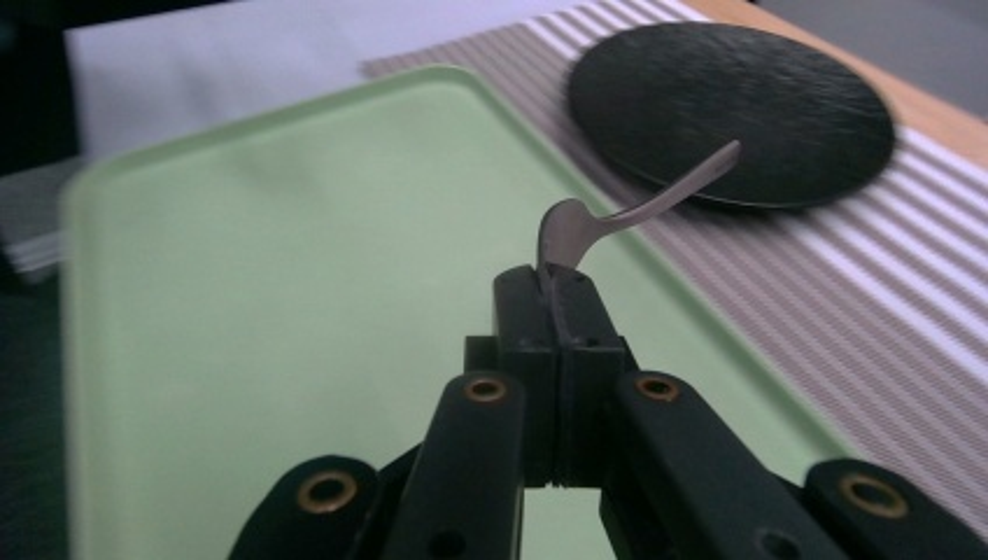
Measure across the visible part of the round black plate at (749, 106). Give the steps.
Actual size ≈ 20.3 cm
Edge pixels: (567, 72), (891, 157)
Size in pixels = √((891 − 567)² + (157 − 72)²) = 335 px
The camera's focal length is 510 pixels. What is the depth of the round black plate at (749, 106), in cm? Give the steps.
Distance from the camera = focal length × actual size / size in pixels = 510 × 20.3 / 335 = 30.9 cm
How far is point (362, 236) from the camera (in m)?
0.282
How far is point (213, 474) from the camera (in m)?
0.203
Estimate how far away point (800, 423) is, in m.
0.209
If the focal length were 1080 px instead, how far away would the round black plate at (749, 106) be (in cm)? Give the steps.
Distance from the camera = focal length × actual size / size in pixels = 1080 × 20.3 / 335 = 65.4 cm
